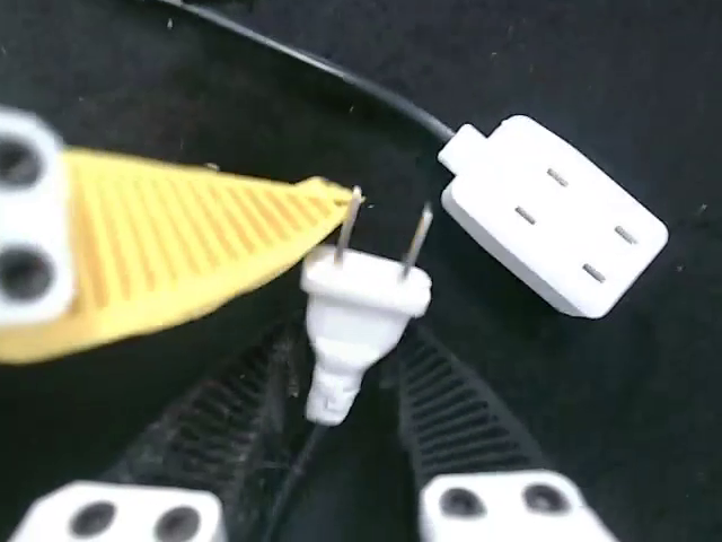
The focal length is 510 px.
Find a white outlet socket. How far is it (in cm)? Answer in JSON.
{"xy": [555, 218], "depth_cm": 12.6}
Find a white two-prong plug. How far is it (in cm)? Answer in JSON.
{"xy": [361, 303], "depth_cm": 10.3}
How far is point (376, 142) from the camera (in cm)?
14.1
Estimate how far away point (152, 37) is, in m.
0.14
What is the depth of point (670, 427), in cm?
14.8
